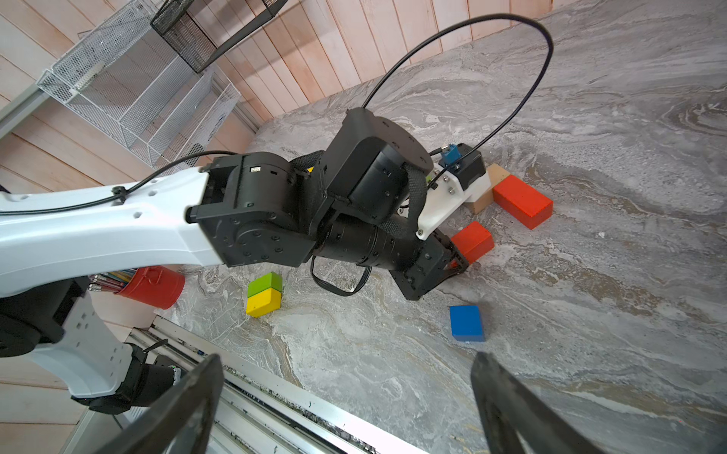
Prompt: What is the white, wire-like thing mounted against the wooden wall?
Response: A wire rack or basket

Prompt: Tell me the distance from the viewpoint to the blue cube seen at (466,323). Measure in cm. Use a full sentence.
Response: Relative to the camera, the blue cube seen at (466,323) sits at a depth of 28 centimetres.

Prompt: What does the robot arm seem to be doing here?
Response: Picking up or moving coloured blocks

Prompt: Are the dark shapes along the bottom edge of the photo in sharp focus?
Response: No, they look blurry compared with the tabletop and the robot arm.

